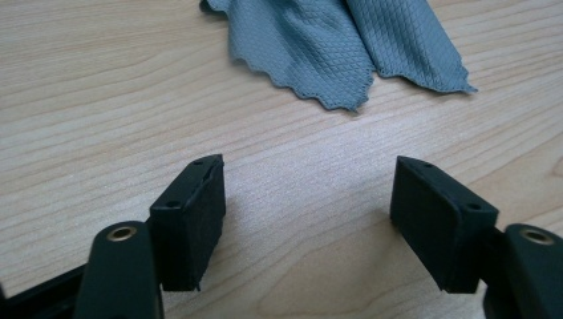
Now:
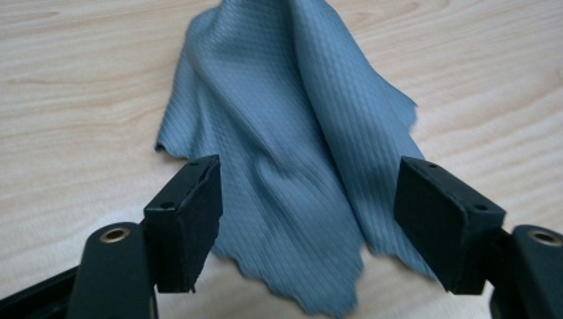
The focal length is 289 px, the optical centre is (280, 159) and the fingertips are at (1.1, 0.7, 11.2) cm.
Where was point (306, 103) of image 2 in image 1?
out of view
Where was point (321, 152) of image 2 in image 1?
[339, 3]
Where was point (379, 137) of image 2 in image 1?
out of view
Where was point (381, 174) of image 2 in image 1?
[390, 10]
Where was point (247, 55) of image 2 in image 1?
out of view
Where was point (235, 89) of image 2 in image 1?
out of view
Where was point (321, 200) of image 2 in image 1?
[338, 35]
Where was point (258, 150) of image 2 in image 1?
[286, 2]
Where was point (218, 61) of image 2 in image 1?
out of view
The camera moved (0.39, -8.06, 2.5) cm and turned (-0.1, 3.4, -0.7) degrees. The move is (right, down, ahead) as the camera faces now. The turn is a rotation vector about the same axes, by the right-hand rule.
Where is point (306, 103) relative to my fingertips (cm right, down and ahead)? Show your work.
Same point in image 1: out of view, so can't triangulate
Depth by eye ≈ 14.5 cm
Right of the camera = (x - centre x) · depth / focal length = (306 - 280) · 14.5 / 289 = 1.3 cm
Down from the camera = (y - centre y) · depth / focal length = (103 - 159) · 14.5 / 289 = -2.8 cm
Offset = (right, down, depth) - fingertips = (1.3, -2.8, 14.5) - (1.1, 0.7, 11.2) = (0.2, -3.5, 3.3) cm
Between the fingers? no
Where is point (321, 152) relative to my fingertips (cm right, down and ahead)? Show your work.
Same point in image 1: (339, 3)
Lens distortion: small
With the camera's turn undone = (339, 3) rotated by (0.1, -3.4, 0.7) degrees = (323, 5)
Parallax in y = 5 - 152 = -147 px
Pixels from centre = 5 - 159 = -154 px
Depth = (focal length · move down - pixels from centre · move ahead) / parallax = (289 · (-8.06) - (-154) · 2.5) / (-147) = (-2329.34 - (-385)) / (-147) = -1944.34 / (-147) = 13.2 cm
Right of the camera = (x - centre x) · depth / focal length = (321 - 280) · 13.2 / 289 = 1.9 cm
Down from the camera = (y - centre y) · depth / focal length = (152 - 159) · 13.2 / 289 = -0.3 cm
Offset = (right, down, depth) - fingertips = (1.9, -0.3, 13.2) - (1.1, 0.7, 11.2) = (0.8, -1.0, 2.0) cm
Between the fingers? no
